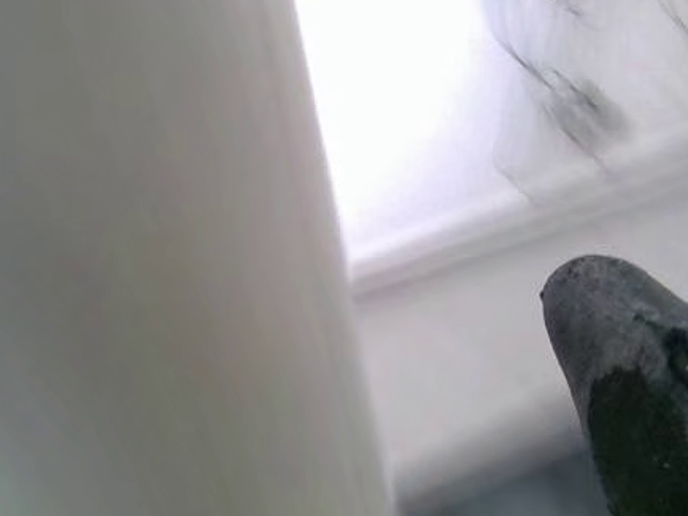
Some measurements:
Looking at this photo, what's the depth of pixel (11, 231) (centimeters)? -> 8.8 centimetres
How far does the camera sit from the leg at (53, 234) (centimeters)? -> 9.0 centimetres
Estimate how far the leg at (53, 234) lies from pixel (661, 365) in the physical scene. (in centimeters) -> 8.0 centimetres
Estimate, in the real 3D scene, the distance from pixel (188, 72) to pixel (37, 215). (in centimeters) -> 3.2 centimetres
